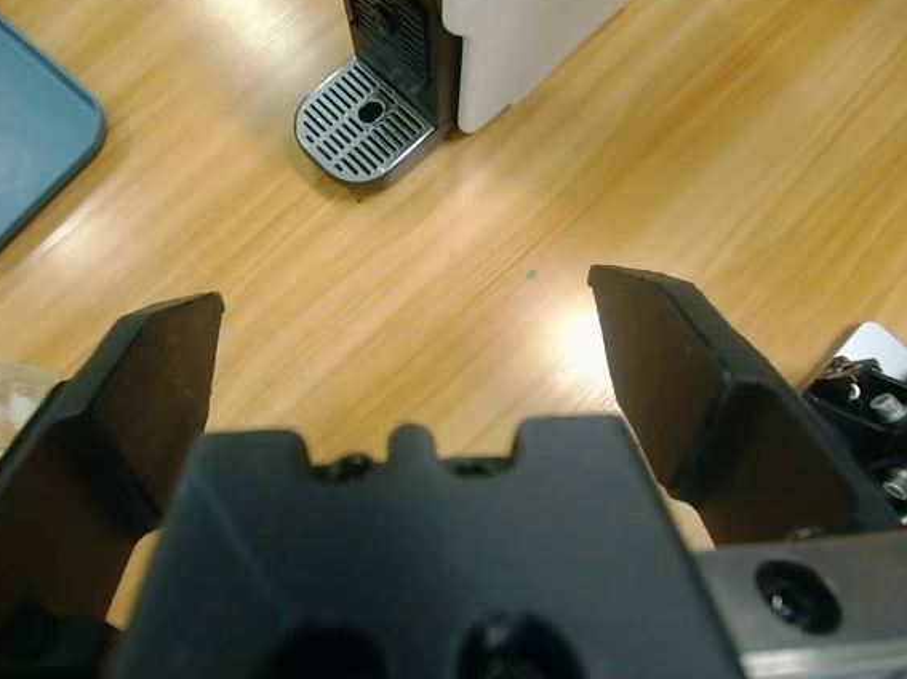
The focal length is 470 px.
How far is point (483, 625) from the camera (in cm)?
4.1
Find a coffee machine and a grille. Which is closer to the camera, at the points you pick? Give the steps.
Coffee machine: at (467, 3), depth ≈ 22.9 cm
Grille: at (357, 128), depth ≈ 32.9 cm
Comparison: 22.9 < 32.9
Closer to the camera: coffee machine
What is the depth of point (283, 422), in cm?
31.5
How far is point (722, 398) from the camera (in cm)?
7.5
